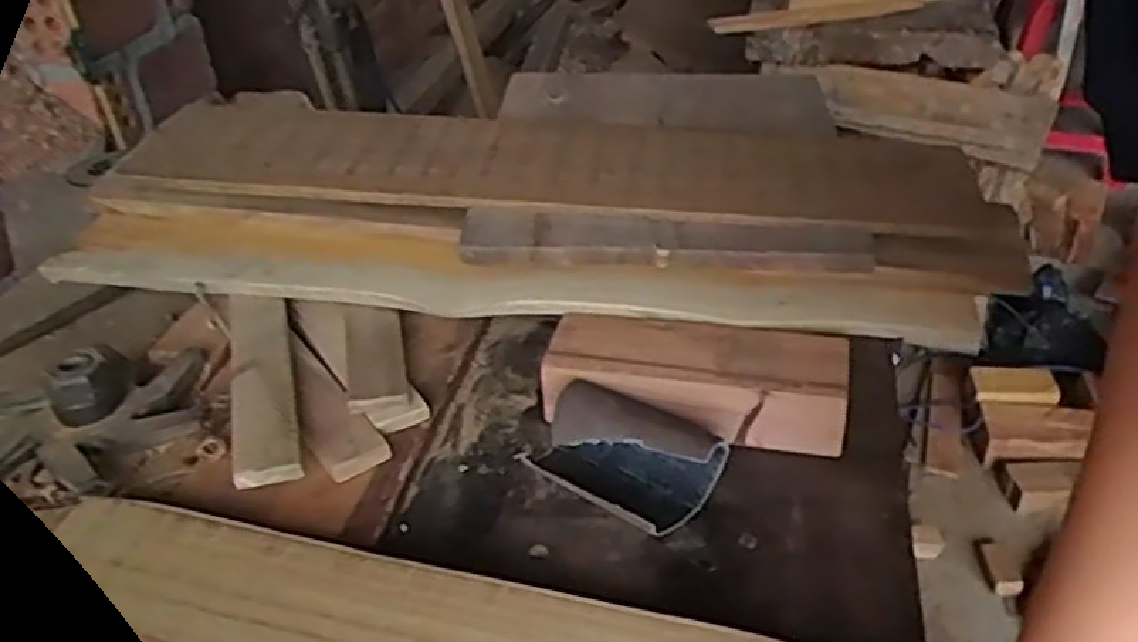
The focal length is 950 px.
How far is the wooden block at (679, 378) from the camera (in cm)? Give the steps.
Endpoints: (540, 367), (848, 397)
Actual span ~ 18.9 cm
Apparent span = sqrt((848 - 540)**2 + (397 - 367)**2) = 309 px
Depth = focal length * actual span / apparent span = 950 * 18.9 / 309 = 58.1 cm
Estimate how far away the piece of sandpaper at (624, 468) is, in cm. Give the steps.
Endpoints: (553, 412), (710, 497)
Actual span ~ 9.9 cm
Apparent span = sqrt((710 - 553)**2 + (497 - 412)**2) = 179 px
Depth = focal length * actual span / apparent span = 950 * 9.9 / 179 = 52.5 cm
